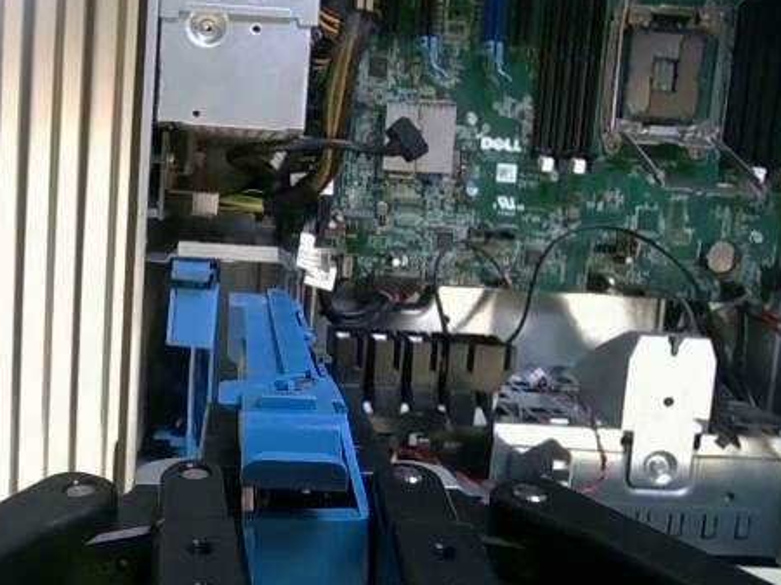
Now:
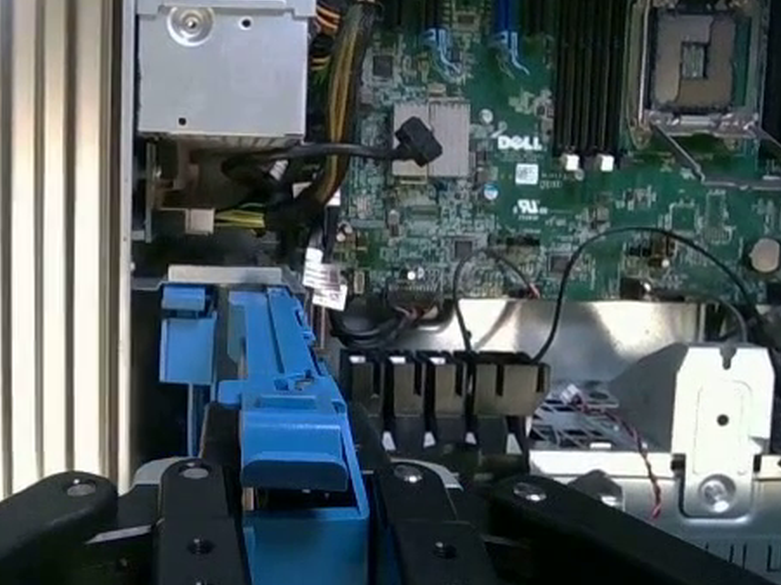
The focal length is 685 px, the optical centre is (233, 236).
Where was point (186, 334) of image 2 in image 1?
[191, 302]
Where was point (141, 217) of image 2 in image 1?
[155, 198]
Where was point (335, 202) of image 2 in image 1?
[329, 192]
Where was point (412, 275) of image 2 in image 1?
[396, 262]
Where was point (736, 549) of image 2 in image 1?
[674, 518]
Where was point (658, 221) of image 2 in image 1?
[624, 221]
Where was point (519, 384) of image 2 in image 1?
[488, 363]
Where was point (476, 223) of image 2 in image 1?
[458, 216]
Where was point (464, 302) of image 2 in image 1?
[443, 289]
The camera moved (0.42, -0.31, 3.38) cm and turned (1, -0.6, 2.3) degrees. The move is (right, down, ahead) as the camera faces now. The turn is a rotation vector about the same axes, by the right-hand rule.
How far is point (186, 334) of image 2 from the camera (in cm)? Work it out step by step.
Match in image 1: (191, 302)
Lens distortion: small
Without the rotation = (191, 302) rotated by (-1, 0.6, -2.3) degrees = (201, 316)
Disparity in y = 316 - 334 = -18 px
Pixels from centre = 316 - 236 = 80 px
Depth = (focal length * move down - pixels from centre * move ahead) / disparity = (685 * (-0.31) - 80 * 3.38) / (-18) = (-212.35 - 270.4) / (-18) = -482.75 / (-18) = 26.8 cm
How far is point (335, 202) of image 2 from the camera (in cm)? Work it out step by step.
Match in image 1: (329, 192)
Lens distortion: small
Without the rotation = (329, 192) rotated by (-1, 0.6, -2.3) degrees = (335, 200)
Disparity in y = 200 - 202 = -2 px, too small to triangulate
Depth ~ 35.6 cm
